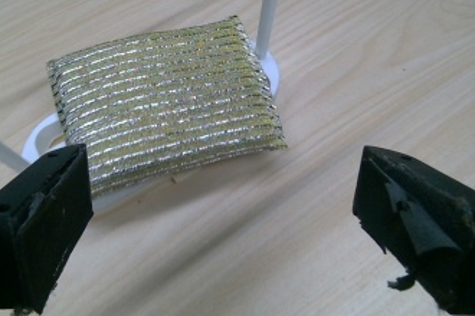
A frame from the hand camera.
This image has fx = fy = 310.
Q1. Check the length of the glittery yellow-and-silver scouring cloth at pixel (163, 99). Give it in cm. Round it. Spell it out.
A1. twelve centimetres

